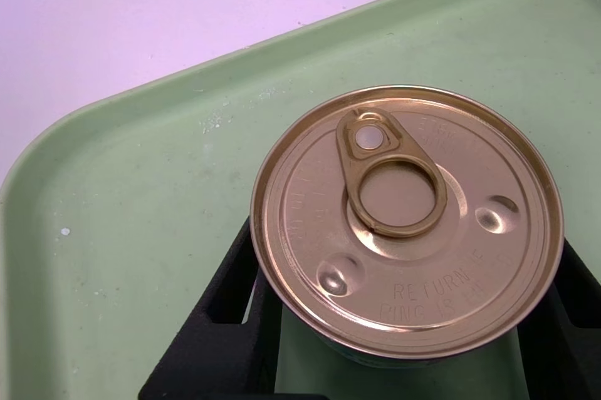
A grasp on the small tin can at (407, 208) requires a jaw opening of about 66 millimeters.
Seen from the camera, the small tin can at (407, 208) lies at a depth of 87 millimeters.
